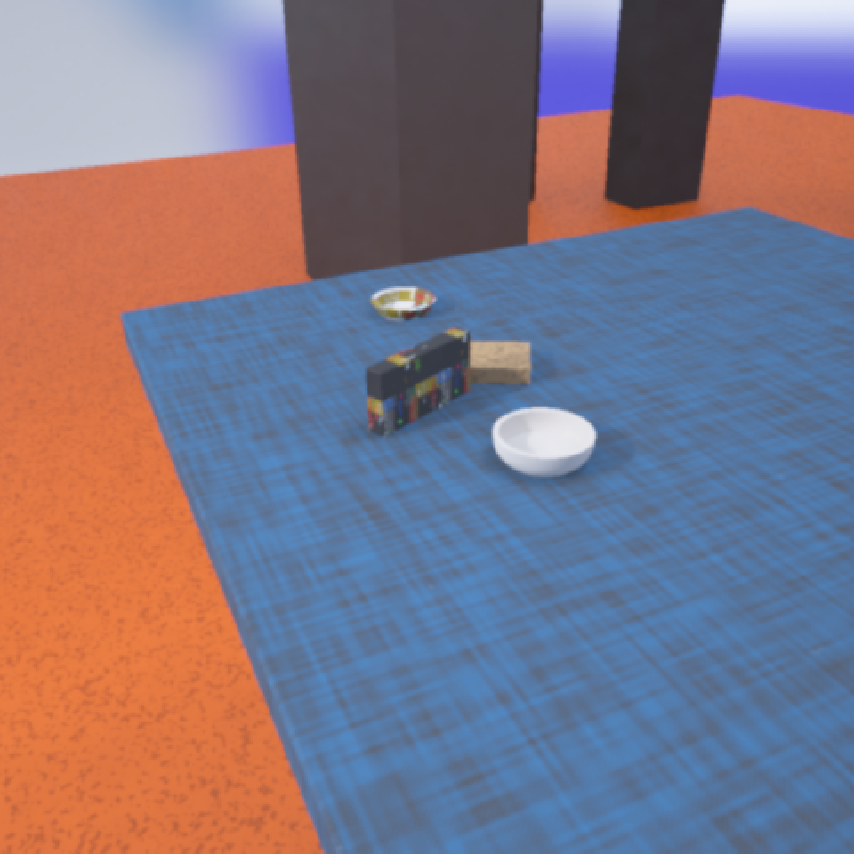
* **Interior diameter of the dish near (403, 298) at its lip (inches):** 1.8
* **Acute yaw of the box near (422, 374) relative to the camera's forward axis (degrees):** 42
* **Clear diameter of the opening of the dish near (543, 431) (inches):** 2.1
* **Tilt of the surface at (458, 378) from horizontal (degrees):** 90
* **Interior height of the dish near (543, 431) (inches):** 0.5
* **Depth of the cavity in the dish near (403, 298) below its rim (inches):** 0.4
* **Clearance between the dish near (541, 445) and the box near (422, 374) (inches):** 2.4
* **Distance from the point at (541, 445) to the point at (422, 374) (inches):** 3.6
